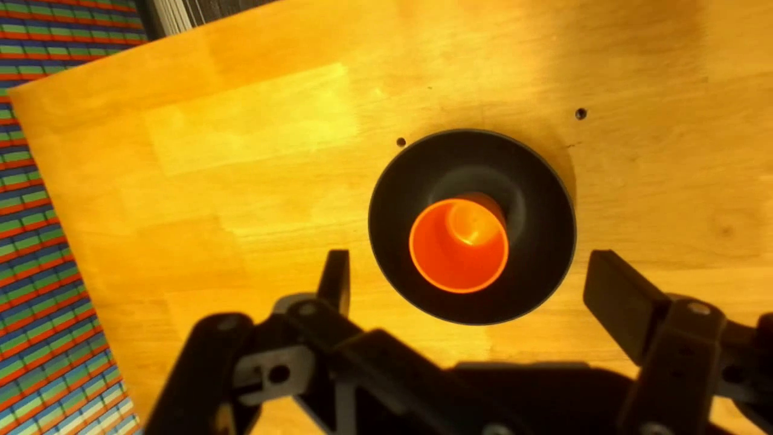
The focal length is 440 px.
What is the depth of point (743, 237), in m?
0.36
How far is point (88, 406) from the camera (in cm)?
94.2
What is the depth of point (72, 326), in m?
0.93
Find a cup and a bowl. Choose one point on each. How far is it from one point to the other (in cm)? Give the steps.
Cup: pixel (456, 254), depth ~ 39.5 cm
Bowl: pixel (540, 260), depth ~ 39.4 cm
Offset in the image plane ~ 7.5 cm
Depth offset = 39.5 - 39.4 = 0.1 cm
Distance = sqrt(offset in the image plane**2 + depth offset**2) = sqrt(7.5**2 + 0.1**2) = 7.5 cm
